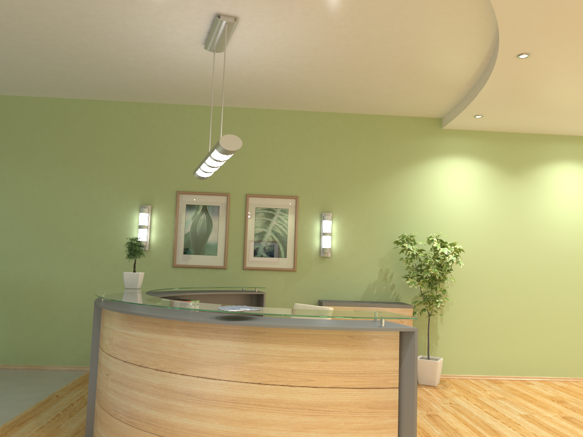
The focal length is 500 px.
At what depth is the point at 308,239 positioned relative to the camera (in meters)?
6.69

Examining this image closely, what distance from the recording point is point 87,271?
6480mm

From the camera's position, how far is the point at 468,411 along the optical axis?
16.8 feet

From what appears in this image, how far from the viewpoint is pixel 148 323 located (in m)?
3.26

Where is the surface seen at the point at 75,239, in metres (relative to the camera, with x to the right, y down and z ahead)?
(-2.78, 0.27, 6.51)

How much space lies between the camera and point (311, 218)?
6.71 m

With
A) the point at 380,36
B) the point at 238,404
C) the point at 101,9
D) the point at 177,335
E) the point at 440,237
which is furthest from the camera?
the point at 440,237

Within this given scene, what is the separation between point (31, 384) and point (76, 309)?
1104mm

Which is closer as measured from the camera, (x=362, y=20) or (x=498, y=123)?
(x=362, y=20)

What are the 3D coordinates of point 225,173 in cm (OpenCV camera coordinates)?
(-87, -59, 670)

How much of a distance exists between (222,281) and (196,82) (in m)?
2.51

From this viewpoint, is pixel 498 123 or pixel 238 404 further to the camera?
pixel 498 123

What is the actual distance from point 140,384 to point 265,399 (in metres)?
0.90

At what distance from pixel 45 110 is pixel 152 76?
1.88 metres

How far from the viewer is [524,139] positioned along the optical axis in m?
6.99

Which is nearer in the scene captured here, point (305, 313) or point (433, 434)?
point (305, 313)

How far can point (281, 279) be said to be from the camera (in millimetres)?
6618

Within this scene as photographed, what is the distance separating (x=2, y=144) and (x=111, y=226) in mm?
1776

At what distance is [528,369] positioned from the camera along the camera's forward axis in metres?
6.71

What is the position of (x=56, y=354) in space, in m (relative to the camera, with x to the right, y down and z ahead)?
(-2.96, 1.71, 6.36)

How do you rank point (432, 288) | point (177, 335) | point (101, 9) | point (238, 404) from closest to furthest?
point (238, 404) → point (177, 335) → point (101, 9) → point (432, 288)

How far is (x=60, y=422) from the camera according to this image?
4329 millimetres

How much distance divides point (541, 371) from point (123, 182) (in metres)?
6.06
